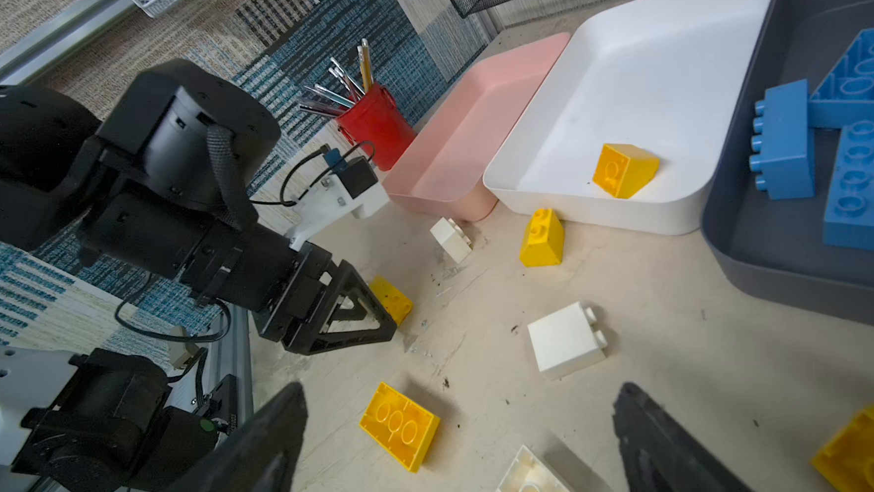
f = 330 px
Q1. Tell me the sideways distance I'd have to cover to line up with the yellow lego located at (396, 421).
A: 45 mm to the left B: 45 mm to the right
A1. A

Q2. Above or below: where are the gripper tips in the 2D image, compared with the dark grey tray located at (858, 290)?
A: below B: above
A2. A

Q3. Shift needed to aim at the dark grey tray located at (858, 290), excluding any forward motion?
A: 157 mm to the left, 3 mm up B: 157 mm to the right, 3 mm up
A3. B

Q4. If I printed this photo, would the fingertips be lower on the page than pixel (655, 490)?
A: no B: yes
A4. A

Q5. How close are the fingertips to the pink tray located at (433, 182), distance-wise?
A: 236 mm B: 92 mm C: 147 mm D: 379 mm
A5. D

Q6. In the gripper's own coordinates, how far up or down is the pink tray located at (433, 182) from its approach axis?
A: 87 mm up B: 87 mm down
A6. B

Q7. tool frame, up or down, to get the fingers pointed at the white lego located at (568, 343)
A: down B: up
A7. A

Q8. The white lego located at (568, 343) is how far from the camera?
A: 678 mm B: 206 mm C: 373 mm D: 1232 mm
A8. B

